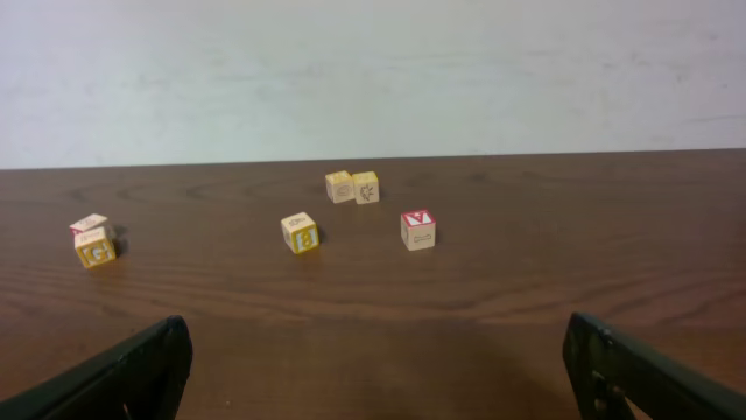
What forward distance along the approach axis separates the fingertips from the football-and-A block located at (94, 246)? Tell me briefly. 280 millimeters.
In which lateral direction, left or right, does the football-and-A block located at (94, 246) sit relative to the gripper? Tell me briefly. Left, I think.
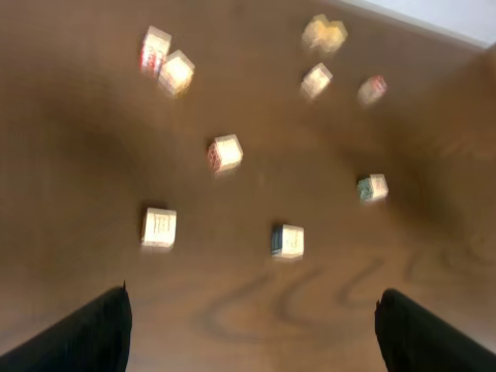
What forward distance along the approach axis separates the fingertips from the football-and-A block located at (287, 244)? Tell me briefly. 272 millimeters.
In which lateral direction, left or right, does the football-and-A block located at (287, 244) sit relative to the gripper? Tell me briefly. Right, I think.
